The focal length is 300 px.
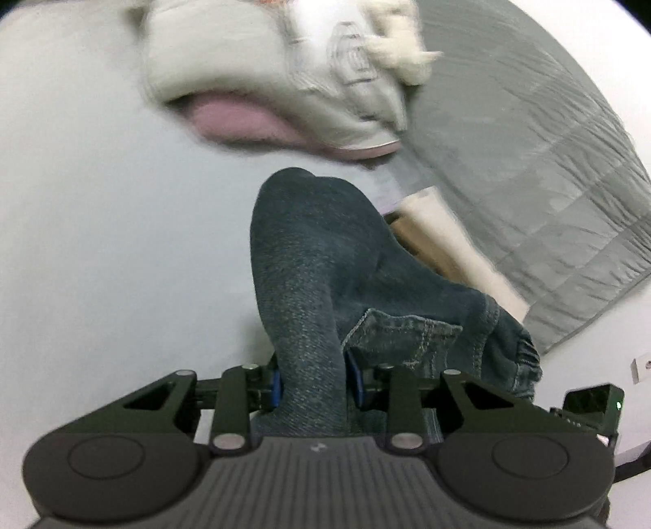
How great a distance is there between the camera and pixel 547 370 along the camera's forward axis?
0.697 m

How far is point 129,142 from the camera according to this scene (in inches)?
14.20

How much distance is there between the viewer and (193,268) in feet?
1.113

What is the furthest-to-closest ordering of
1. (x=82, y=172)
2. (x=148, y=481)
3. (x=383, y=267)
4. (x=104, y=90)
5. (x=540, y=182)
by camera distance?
(x=540, y=182)
(x=104, y=90)
(x=82, y=172)
(x=383, y=267)
(x=148, y=481)

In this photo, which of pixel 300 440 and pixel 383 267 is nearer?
pixel 300 440

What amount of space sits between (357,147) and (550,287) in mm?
564

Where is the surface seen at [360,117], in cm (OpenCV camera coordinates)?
(9.1, -35.7, 58.8)

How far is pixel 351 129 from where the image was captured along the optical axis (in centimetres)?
57.5

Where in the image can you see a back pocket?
(401, 332)

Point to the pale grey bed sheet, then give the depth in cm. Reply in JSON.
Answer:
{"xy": [101, 243], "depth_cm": 28.1}

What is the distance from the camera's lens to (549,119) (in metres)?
0.502

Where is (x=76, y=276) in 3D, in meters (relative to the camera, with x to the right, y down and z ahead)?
(-0.262, -0.005, 0.249)

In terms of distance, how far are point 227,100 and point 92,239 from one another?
0.309 meters

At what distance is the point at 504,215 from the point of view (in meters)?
0.610

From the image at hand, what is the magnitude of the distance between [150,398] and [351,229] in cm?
11.9

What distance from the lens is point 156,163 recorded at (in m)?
0.373

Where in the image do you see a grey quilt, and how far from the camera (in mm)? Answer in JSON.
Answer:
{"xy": [549, 162], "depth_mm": 529}

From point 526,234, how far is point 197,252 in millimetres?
686

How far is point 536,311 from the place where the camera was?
590 mm

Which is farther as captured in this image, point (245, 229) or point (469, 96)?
point (469, 96)
